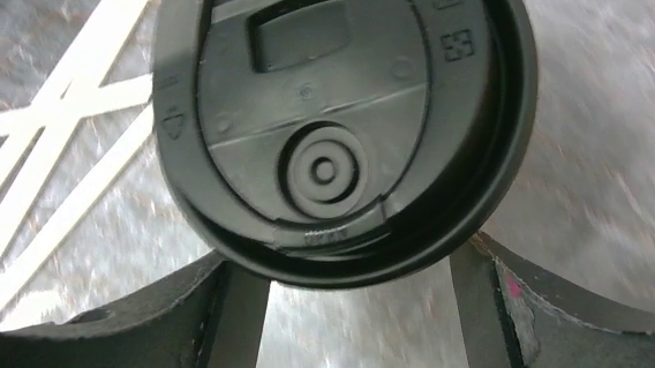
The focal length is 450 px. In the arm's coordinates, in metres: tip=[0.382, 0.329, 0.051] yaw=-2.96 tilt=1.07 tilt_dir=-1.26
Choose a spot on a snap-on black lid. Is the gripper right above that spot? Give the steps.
Snap-on black lid: pixel (346, 88)
Spot straight below the gripper: (361, 232)
Error right in the image ≈ 0.015 m (as if seen from straight overhead; perspective puts the point's pixel left of the landing spot)
Error up in the image ≈ 0.023 m
Image right, in the arm's axes = (cos(yaw), sin(yaw)) = (cos(-2.96), sin(-2.96)) = (-0.984, -0.181)
Image up, in the arm's axes = (-sin(yaw), cos(yaw)) = (0.181, -0.984)
Move = error right × image right + error up × image up = 0.015 × (-0.984, -0.181) + 0.023 × (0.181, -0.984) = (-0.011, -0.025) m
Target = tip + move = (0.382, 0.329) + (-0.011, -0.025) = (0.371, 0.304) m
Length of the move = √((-0.011)² + (-0.025)²) = 0.027 m
Lined up (within 0.02 m)? 0.027 ≥ 0.02, so no
